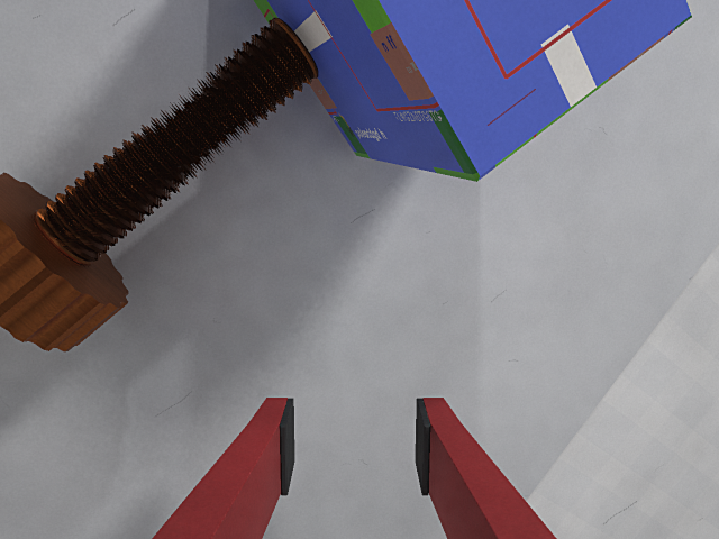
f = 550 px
Q: Which one is less deep in the scene, the bolt located at (126,189) or point (217,402)?
A: The bolt located at (126,189)
Q: What's the distance from my viewpoint to point (602,332) (inches)? No need to be exact.
A: Around 9 inches
Q: Please report the distance between the lens and point (133,503). Report lengths in inches. No need to be exact.
A: Around 8 inches
Q: Identify whichever of point (504,392) and point (228,225) lies farther from the camera.
A: Point (504,392)
Q: Looking at this photo, what's the depth of point (700,40) (inches)? No need to be exact.
A: Around 8 inches
Q: What distance is point (240,144) from the camera at (inches)? No need to be exact.
A: Around 7 inches
Q: From point (240,144), how far is the bolt located at (126,189) (inches)? No need to be exact.
A: Around 2 inches
Q: Give me the direct distance from point (700,40) to point (602,332). Report lengths in inches. No need to be exact.
A: Around 5 inches
